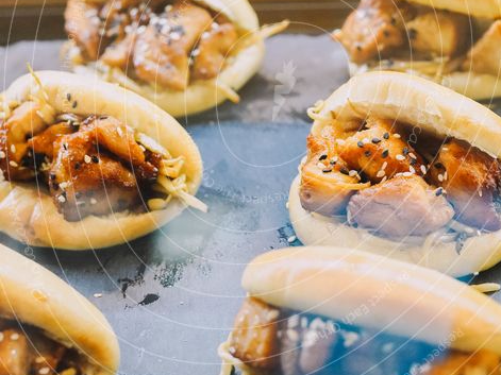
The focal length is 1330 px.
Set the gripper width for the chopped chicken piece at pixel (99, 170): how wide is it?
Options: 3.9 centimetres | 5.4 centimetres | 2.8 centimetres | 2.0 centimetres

3.9 centimetres

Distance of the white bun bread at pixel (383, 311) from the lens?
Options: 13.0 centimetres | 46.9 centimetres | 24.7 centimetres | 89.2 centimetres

46.9 centimetres

